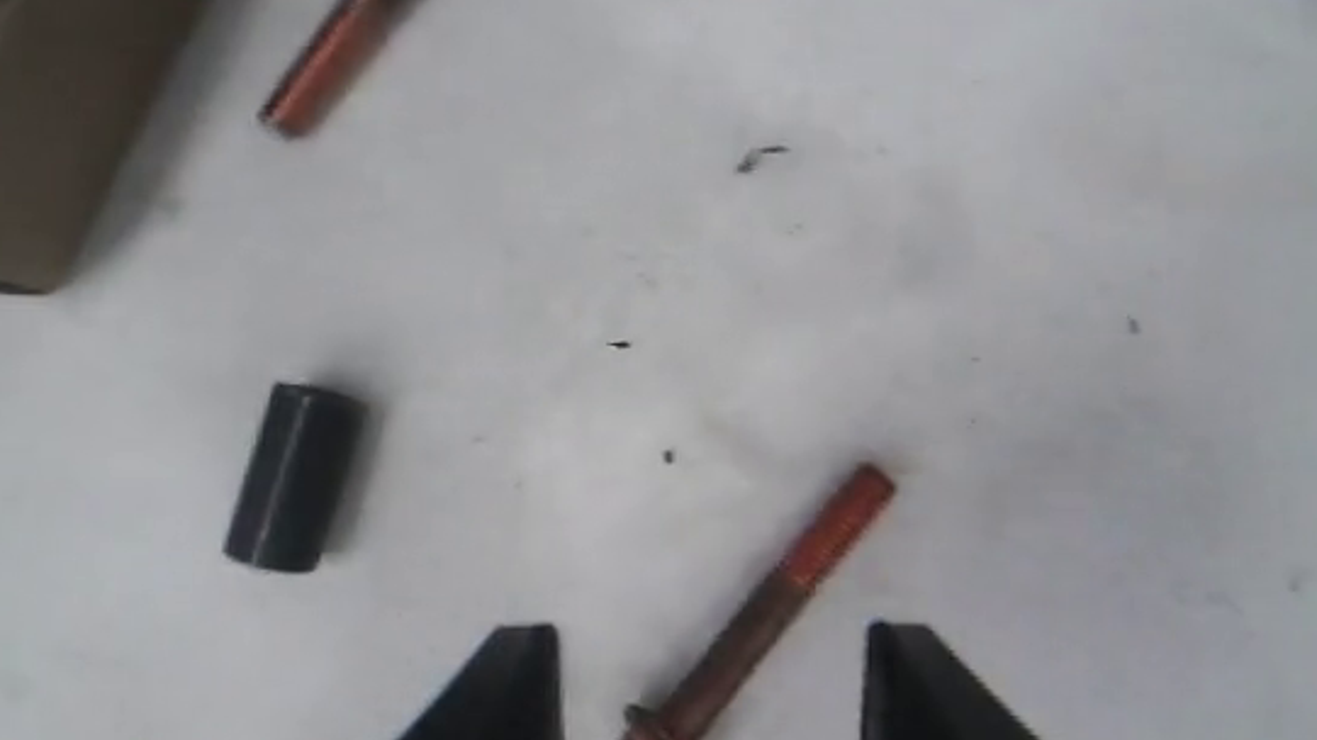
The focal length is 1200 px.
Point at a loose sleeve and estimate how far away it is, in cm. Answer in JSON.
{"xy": [293, 475], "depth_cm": 21.9}
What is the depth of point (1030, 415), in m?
0.231
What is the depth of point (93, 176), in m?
0.216
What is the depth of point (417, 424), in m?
0.232
